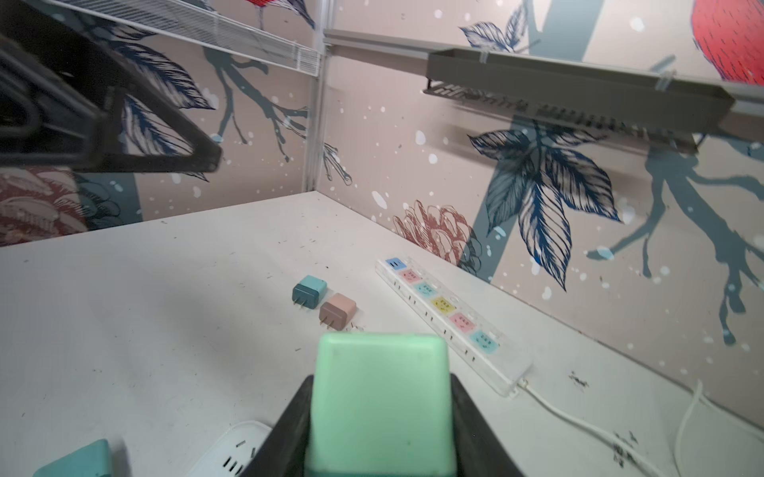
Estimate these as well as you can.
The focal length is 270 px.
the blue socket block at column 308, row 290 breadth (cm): 4.7
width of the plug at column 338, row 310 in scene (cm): 4.7
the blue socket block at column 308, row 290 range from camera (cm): 42.6
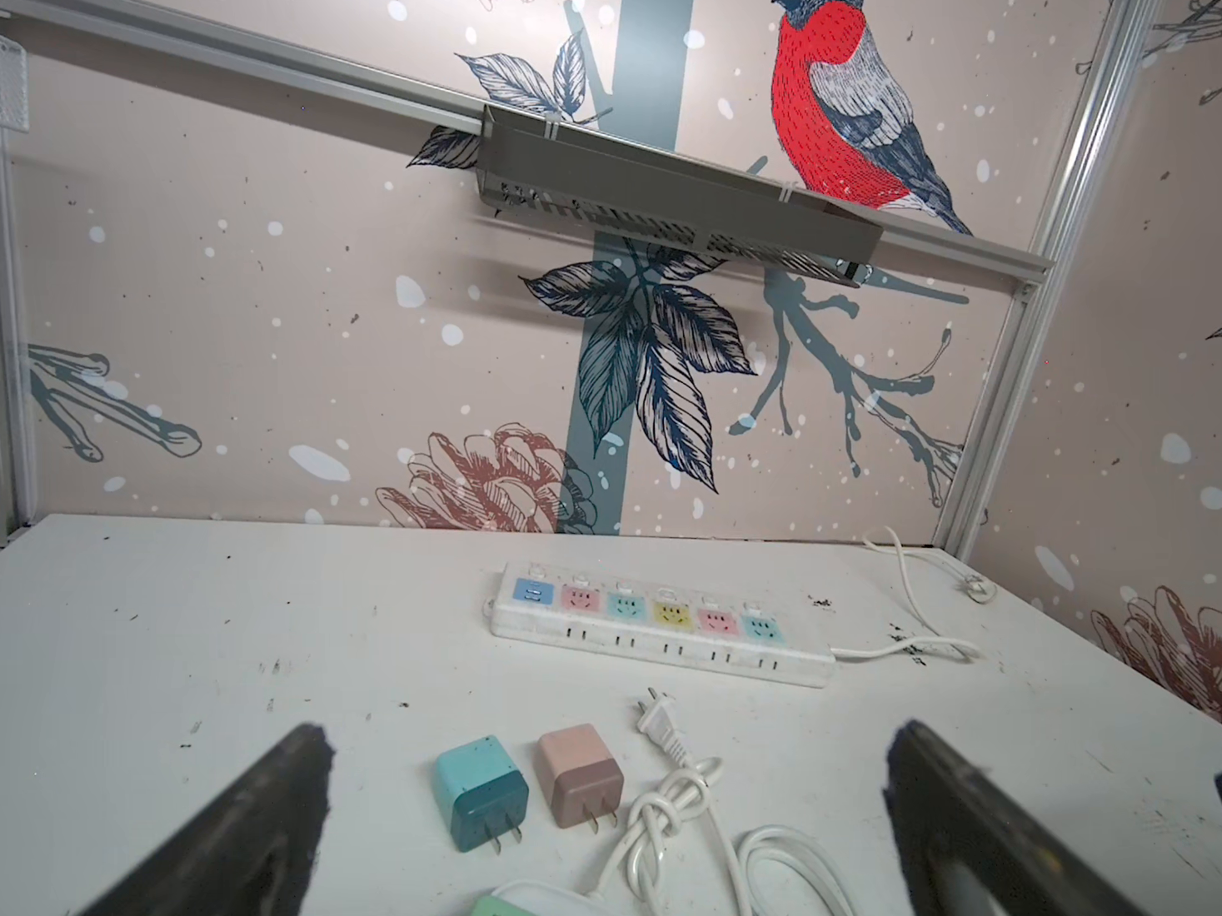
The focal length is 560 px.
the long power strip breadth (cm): 7.4
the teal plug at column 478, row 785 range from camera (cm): 31.2
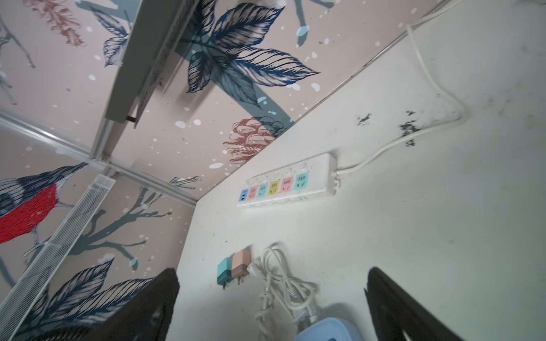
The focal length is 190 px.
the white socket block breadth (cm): 8.2
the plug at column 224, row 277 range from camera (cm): 44.5
